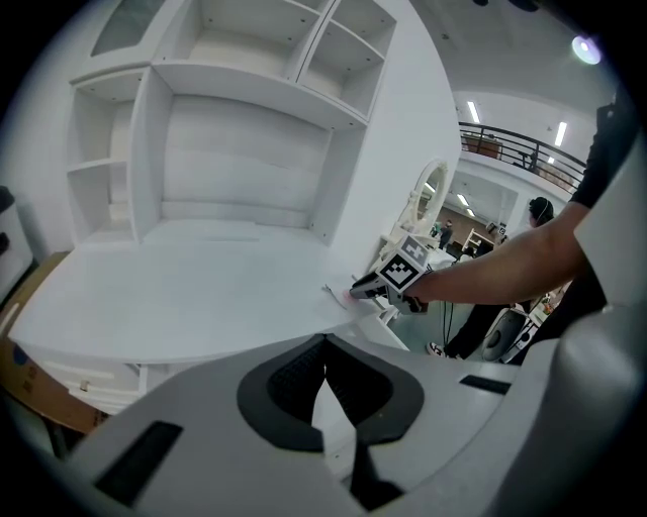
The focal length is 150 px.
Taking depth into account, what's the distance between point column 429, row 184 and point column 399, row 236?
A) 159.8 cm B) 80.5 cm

B

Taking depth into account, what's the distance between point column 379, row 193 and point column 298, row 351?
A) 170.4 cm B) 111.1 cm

B

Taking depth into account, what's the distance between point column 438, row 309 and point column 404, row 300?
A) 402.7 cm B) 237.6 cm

B

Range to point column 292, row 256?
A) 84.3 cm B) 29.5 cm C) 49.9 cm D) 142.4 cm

C

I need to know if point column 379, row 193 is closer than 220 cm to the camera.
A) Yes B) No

A

